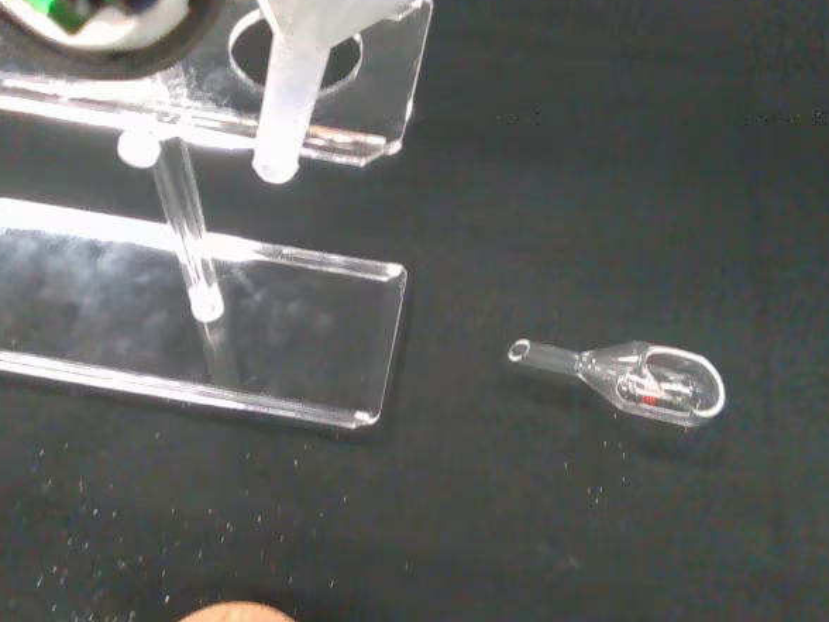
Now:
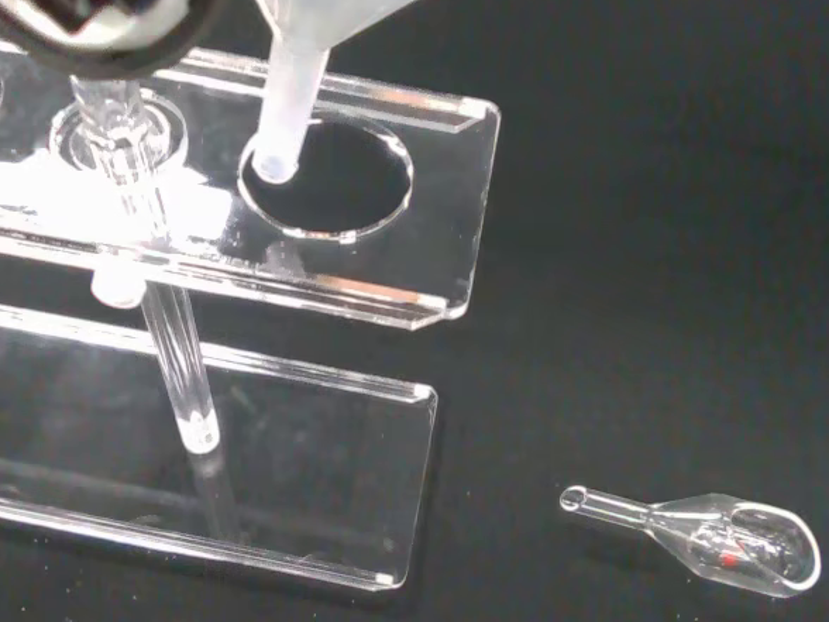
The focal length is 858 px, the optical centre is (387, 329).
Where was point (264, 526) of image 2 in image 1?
[262, 378]
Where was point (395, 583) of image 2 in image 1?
[371, 418]
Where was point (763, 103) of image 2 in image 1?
[700, 25]
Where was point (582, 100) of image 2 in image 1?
[538, 26]
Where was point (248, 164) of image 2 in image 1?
[236, 41]
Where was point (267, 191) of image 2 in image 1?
[250, 64]
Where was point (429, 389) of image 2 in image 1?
[400, 268]
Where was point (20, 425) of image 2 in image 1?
[55, 302]
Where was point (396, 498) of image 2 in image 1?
[372, 355]
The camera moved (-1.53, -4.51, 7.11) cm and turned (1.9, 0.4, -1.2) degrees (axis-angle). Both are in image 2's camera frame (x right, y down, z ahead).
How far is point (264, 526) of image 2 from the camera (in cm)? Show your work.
In image 1: (262, 378)
Lens distortion: small
Corrected for the turn = (262, 378) rotated by (-1.9, -0.4, 1.2) degrees = (254, 404)
Parallax in y = 404 - 526 = -122 px
Pixels from centre = 404 - 329 = 75 px
Depth = (focal length * move down - pixels from centre * move ahead) / parallax = (858 * (-4.51) - 75 * 7.11) / (-122) = (-3869.58 - 533.25) / (-122) = -4402.83 / (-122) = 36.1 cm
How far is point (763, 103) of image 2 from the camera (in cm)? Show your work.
In image 1: (700, 25)
Lens distortion: small
Corrected for the turn = (700, 25) rotated by (-1.9, -0.4, 1.2) degrees = (696, 64)
Parallax in x = 696 - 763 = -67 px
Pixels from centre = 696 - 387 = 309 px
Depth = (focal length * move right - pixels from centre * move ahead) / parallax = (858 * (-1.53) - 309 * 7.11) / (-67) = (-1312.74 - 2196.99) / (-67) = -3509.73 / (-67) = 52.4 cm
